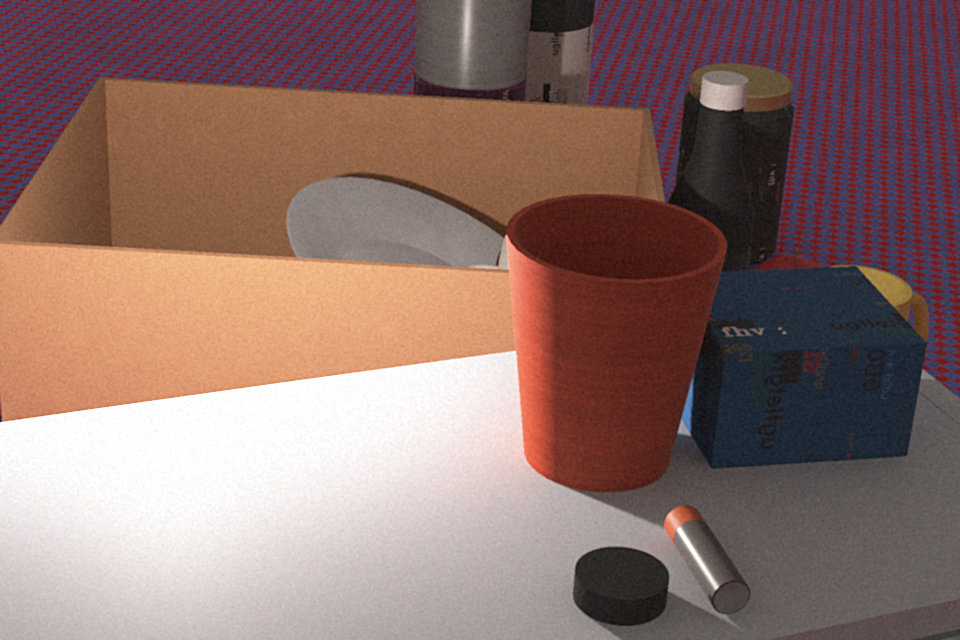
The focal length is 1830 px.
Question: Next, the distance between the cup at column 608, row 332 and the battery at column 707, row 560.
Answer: My estimate is 90 mm.

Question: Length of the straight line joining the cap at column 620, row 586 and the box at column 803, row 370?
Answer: Close to 135 mm.

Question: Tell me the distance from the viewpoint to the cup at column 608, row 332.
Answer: That's 668 mm.

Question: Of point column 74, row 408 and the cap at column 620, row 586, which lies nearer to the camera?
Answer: The cap at column 620, row 586 is closer.

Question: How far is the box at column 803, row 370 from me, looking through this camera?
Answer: Approximately 717 mm.

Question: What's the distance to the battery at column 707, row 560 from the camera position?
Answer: The camera is 646 mm from the battery at column 707, row 560.

